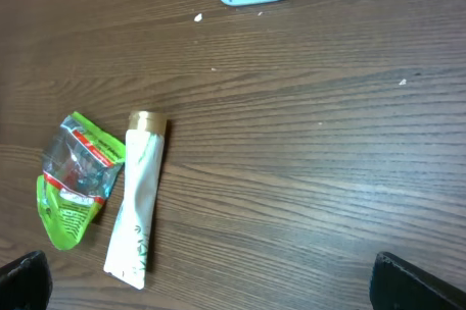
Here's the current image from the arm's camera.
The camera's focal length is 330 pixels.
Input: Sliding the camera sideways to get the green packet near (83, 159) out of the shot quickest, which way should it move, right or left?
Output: right
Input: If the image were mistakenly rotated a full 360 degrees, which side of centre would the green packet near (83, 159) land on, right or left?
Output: left
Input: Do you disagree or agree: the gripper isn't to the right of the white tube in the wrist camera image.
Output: disagree
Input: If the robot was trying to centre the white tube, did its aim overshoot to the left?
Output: no
